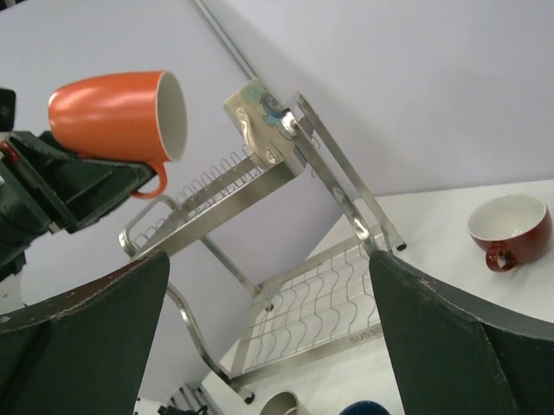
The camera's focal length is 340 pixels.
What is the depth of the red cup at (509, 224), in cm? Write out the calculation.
Real span ≈ 11.6 cm
Edges: (499, 197), (524, 262)
Span in the image = √((524 - 499)² + (262 - 197)²) = 70 px
Distance = focal length × real span / span in the image = 340 × 11.6 / 70 = 56.3 cm
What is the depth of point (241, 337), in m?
0.762
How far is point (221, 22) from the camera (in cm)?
95.5
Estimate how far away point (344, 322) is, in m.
0.618
